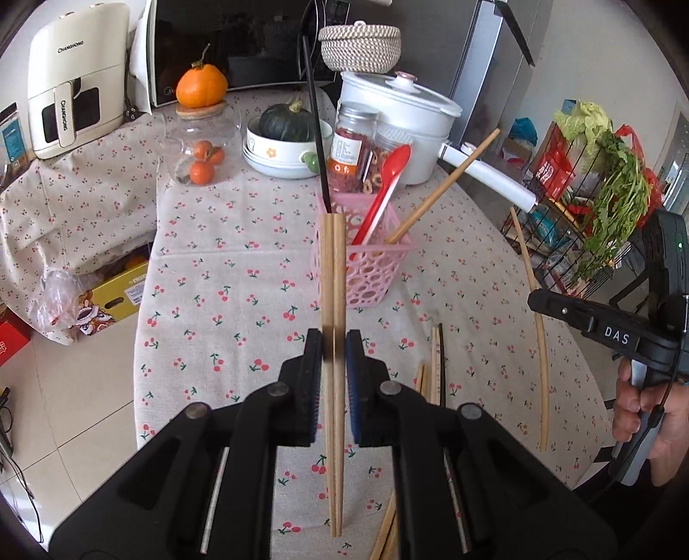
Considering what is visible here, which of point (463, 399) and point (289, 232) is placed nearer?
point (463, 399)

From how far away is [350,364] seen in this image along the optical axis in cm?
9.1

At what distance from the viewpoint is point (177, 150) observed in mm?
316

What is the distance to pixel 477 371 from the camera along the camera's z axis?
0.827 feet

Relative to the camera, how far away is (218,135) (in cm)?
35.9

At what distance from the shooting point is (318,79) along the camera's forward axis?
526mm

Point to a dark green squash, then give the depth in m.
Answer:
(283, 123), 0.369 m

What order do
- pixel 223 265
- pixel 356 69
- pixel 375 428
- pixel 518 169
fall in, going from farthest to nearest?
pixel 518 169, pixel 356 69, pixel 223 265, pixel 375 428

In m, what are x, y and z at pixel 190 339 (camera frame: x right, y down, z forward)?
(-0.140, 0.068, 0.228)

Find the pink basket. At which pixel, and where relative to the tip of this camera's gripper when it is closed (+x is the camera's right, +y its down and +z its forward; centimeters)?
(366, 267), offset (3.1, -3.8, 10.6)

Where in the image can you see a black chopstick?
(315, 116)

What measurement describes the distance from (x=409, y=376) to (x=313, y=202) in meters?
0.281

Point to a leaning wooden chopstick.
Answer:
(448,184)

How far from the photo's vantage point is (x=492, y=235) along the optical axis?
0.436 m

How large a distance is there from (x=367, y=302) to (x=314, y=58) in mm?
561

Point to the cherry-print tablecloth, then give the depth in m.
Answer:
[240,275], 0.286 m

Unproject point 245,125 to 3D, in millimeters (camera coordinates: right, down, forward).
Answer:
(-201, -337, 523)

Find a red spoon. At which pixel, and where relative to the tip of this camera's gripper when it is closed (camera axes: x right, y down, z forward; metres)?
(381, 194), offset (0.048, -0.109, 0.118)

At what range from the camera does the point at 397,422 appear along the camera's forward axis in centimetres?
6.4

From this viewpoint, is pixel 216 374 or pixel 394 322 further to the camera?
pixel 394 322

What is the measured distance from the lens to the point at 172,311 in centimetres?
24.0

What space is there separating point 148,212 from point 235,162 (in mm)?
241

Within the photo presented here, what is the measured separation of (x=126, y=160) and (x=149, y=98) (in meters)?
0.138
